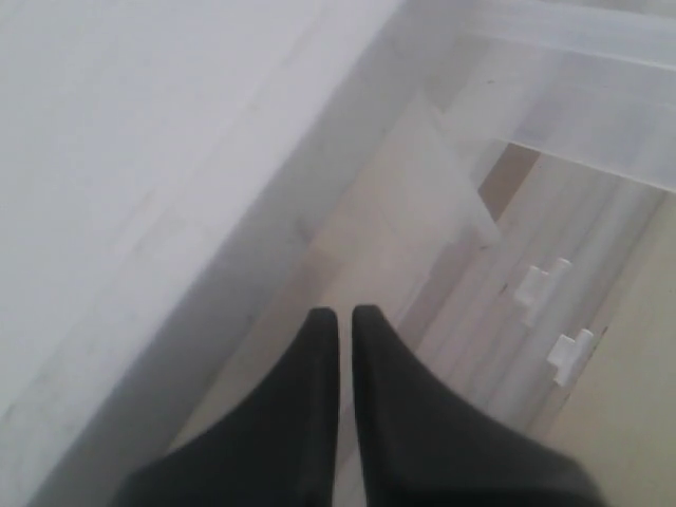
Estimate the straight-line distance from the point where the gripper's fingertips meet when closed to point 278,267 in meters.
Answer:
0.03

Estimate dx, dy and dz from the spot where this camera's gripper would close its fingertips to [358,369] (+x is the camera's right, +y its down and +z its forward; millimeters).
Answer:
(2, -6, -22)

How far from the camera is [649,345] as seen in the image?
0.892 feet

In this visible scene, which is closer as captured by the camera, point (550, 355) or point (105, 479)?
point (105, 479)

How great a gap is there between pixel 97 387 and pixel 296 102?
0.200 ft

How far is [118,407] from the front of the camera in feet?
0.30

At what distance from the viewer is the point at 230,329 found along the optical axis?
102 mm

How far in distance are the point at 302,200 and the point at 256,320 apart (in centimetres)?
2.7

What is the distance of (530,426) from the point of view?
0.27m

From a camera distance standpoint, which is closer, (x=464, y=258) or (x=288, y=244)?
(x=288, y=244)

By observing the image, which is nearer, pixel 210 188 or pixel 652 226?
pixel 210 188

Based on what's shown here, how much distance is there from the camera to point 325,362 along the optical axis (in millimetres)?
90

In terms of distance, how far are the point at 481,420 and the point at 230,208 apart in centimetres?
5.4

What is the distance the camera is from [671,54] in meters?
0.10

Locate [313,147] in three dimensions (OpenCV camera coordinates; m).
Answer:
(-0.004, -0.016, 0.099)

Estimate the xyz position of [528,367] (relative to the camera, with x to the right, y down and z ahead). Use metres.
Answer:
(0.086, 0.061, 0.235)

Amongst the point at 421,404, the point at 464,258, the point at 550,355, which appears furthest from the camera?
the point at 550,355

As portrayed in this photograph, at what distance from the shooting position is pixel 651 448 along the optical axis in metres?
0.25

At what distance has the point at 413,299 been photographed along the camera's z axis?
164 mm

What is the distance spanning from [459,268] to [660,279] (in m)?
0.17

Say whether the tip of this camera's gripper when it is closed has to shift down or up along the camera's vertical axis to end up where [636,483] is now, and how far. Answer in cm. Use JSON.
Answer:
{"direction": "down", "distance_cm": 8.7}

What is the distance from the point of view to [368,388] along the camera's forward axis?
0.08m

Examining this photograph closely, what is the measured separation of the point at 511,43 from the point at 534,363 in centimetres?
16.4

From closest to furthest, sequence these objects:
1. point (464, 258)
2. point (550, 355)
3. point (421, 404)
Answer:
point (421, 404), point (464, 258), point (550, 355)

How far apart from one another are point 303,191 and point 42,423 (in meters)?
0.06

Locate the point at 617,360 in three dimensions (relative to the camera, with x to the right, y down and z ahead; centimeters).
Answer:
(14.7, 6.8, 27.4)

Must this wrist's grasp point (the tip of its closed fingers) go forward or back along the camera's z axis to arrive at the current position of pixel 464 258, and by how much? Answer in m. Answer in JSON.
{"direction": "forward", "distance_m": 0.054}
